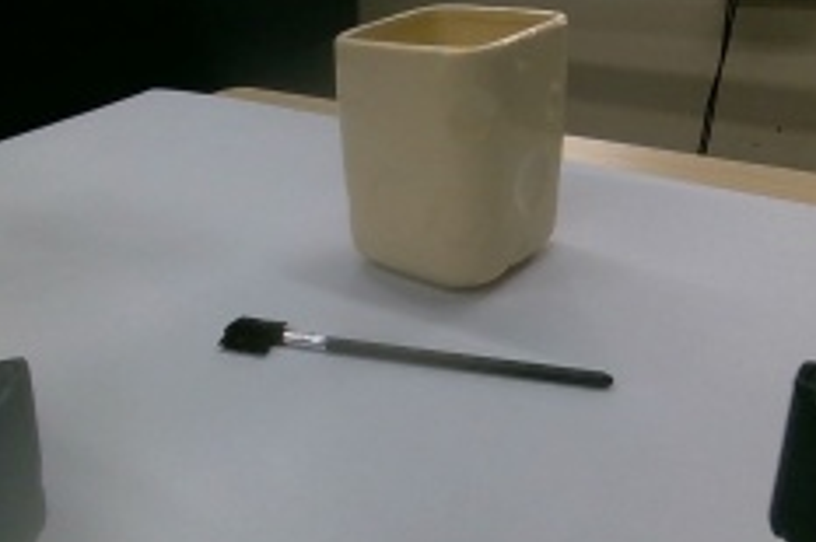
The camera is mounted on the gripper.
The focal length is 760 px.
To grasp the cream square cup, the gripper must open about 98 mm.
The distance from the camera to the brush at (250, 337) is 333 mm.
